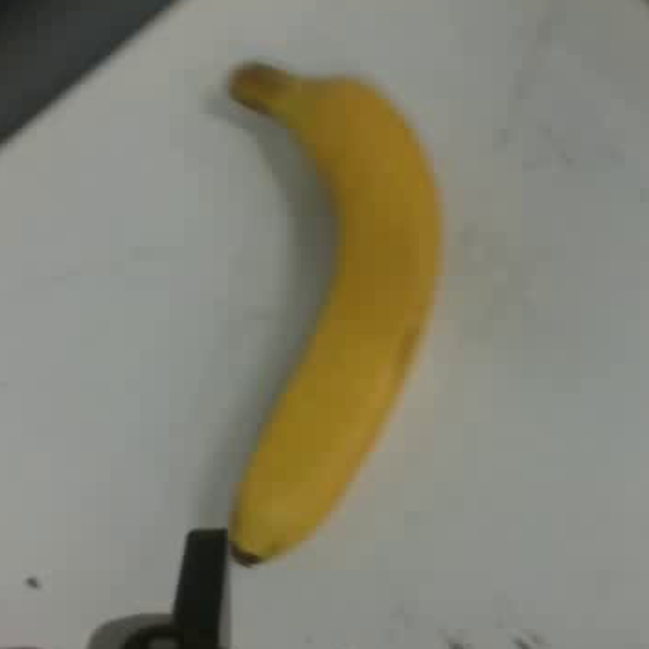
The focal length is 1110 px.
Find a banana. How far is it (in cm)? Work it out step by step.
Location: (346, 337)
Edges: (335, 78), (335, 508)
Size in the image = 508 - 78 = 430 px
Actual size ~ 15.3 cm
Distance = focal length * actual size / size in the image = 1110 * 15.3 / 430 = 39.5 cm
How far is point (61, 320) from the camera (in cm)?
42.1
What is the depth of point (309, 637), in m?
0.390
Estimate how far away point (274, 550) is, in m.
0.370
